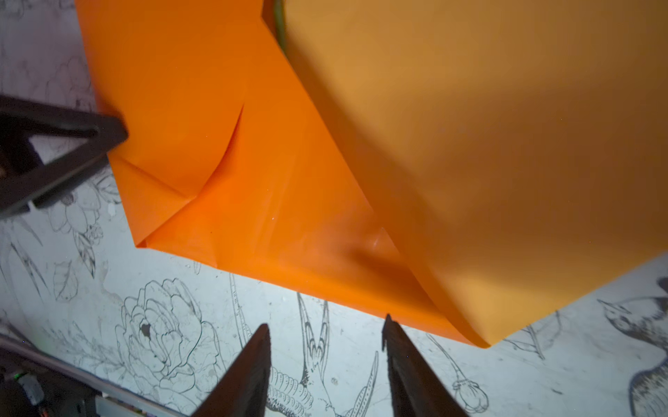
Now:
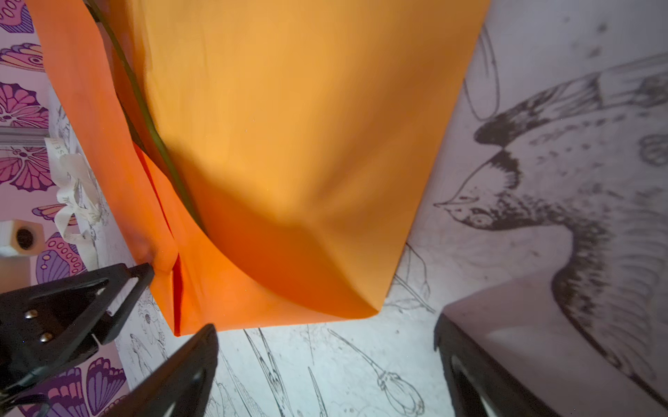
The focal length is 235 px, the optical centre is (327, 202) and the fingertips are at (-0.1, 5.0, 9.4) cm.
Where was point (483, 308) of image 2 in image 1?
[582, 370]
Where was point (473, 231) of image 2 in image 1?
[612, 328]
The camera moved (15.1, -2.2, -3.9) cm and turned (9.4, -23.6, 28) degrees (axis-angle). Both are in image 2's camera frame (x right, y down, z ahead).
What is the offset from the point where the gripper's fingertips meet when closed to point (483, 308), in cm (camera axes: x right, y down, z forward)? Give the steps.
Same point in image 1: (582, 370)
Lens distortion: small
Without the rotation = (582, 370) rotated by (-9.4, 23.6, -28) degrees = (1386, 302)
Shift in x = 1386 − 483 = 903 px
Pixels from centre = 1386 − 327 = 1059 px
Depth = (focal length × move right − pixels from centre × move ahead) / shift = (235 × 15.1 − 1059 × (-3.9)) / 903 = (3548.5 − (-4130.1)) / 903 = 7678.6 / 903 = 8.5 cm
Right of the camera ≈ 5.7 cm
Down from the camera ≈ 3.6 cm
From the fingertips = (right, down, depth) − fingertips = (5.7, 3.6, 8.5) − (-0.1, 5.0, 9.4) = (5.8, -1.4, -0.9) cm
If I closed now, would that point be between the fingertips? no
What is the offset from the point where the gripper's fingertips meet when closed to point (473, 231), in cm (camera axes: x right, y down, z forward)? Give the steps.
Same point in image 1: (612, 328)
Lens distortion: small
Without the rotation = (612, 328) rotated by (-9.4, 23.6, -28) degrees = (1402, 157)
Shift in x = 1402 − 473 = 929 px
Pixels from centre = 1402 − 327 = 1075 px
Depth = (focal length × move right − pixels from centre × move ahead) / shift = (235 × 15.1 − 1075 × (-3.9)) / 929 = (3548.5 − (-4192.5)) / 929 = 7741 / 929 = 8.3 cm
Right of the camera = (x − centre x) × depth / focal length = (473 − 327) × 8.3 / 235 = 5.2 cm
Down from the camera = (y − centre y) × depth / focal length = (231 − 202) × 8.3 / 235 = 1.0 cm
From the fingertips = (right, down, depth) − fingertips = (5.2, 1.0, 8.3) − (-0.1, 5.0, 9.4) = (5.3, -4.0, -1.1) cm
If I closed now, would that point be between the fingertips? no
